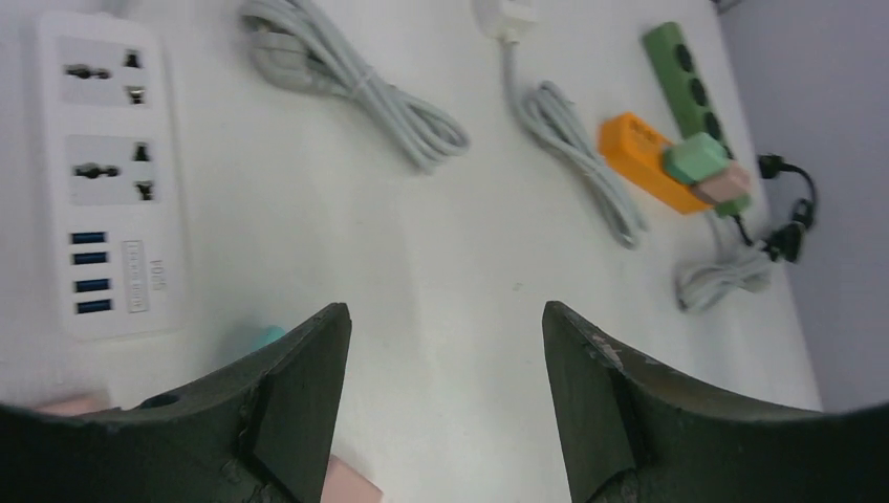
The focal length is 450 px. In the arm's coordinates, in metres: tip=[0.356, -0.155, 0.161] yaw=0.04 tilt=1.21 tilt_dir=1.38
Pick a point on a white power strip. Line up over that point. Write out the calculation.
White power strip: pixel (115, 212)
Spot straight below the gripper: (319, 340)
Offset right in the image ≈ -0.107 m
Offset up in the image ≈ 0.053 m
Image right, in the arm's axes = (cos(yaw), sin(yaw)) = (cos(0.04), sin(0.04)) = (0.999, 0.040)
Image up, in the arm's axes = (-sin(yaw), cos(yaw)) = (-0.040, 0.999)
Move = offset right · image right + offset up · image up = -0.107 · (0.999, 0.040) + 0.053 · (-0.040, 0.999) = (-0.109, 0.049) m
Target = tip + move = (0.356, -0.155) + (-0.109, 0.049) = (0.247, -0.106) m
Distance to move = √((-0.109)² + 0.049²) = 0.120 m
Lined up already (within 0.02 m)? 0.120 ≥ 0.02, so no
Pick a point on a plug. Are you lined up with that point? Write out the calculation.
Plug: pixel (511, 23)
Spot straight below the gripper: (319, 340)
Offset right in the image ≈ 0.146 m
Offset up in the image ≈ 0.282 m
Image right, in the arm's axes = (cos(yaw), sin(yaw)) = (cos(0.04), sin(0.04)) = (0.999, 0.040)
Image up, in the arm's axes = (-sin(yaw), cos(yaw)) = (-0.040, 0.999)
Move = offset right · image right + offset up · image up = 0.146 · (0.999, 0.040) + 0.282 · (-0.040, 0.999) = (0.135, 0.288) m
Target = tip + move = (0.356, -0.155) + (0.135, 0.288) = (0.491, 0.133) m
Distance to move = √(0.135² + 0.288²) = 0.318 m
Lined up (within 0.02 m)? 0.318 ≥ 0.02, so no
